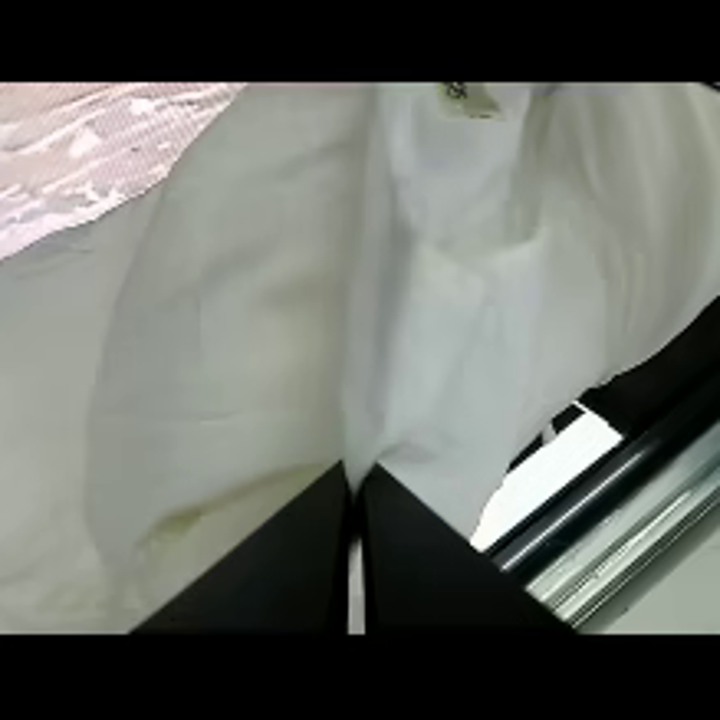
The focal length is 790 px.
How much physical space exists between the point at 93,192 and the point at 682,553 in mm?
350

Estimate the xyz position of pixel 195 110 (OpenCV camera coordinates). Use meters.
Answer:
(-0.065, -0.099, 0.311)

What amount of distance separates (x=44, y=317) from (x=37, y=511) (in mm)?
71

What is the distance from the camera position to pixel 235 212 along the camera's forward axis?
307 millimetres

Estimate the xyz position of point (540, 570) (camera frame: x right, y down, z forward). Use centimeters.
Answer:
(9.3, 10.9, 40.9)

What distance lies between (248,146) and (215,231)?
1.47 inches

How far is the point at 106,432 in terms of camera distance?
290 mm

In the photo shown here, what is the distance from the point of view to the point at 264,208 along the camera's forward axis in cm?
30.9

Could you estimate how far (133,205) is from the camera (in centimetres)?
30.8

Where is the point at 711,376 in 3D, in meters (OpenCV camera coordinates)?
(0.187, 0.009, 0.426)

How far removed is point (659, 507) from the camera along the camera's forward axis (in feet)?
1.40

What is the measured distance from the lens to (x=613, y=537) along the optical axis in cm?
41.9

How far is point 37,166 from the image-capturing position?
0.30m

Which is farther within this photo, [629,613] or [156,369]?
[629,613]

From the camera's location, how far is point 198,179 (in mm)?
309

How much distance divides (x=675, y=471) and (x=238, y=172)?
0.919ft

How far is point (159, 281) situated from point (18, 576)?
0.392 ft

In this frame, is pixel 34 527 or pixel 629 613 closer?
pixel 34 527

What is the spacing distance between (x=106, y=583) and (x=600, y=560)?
10.07 inches

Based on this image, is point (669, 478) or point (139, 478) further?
point (669, 478)

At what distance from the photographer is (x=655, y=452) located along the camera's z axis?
0.42 m
